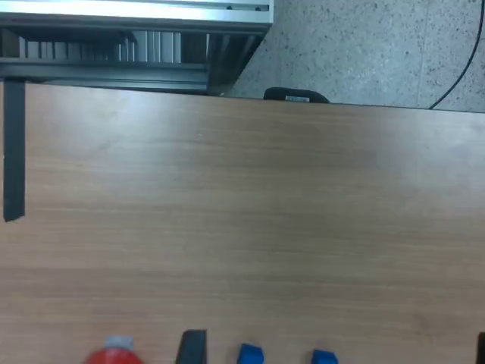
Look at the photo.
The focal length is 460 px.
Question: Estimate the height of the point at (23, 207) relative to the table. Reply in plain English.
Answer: Relative to the table, the height of the point at (23, 207) is 0.000 m.

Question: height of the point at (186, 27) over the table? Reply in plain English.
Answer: Measured up from the table, the point at (186, 27) is at 0.030 m.

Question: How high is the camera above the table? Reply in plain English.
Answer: The camera is 0.552 m above the table.

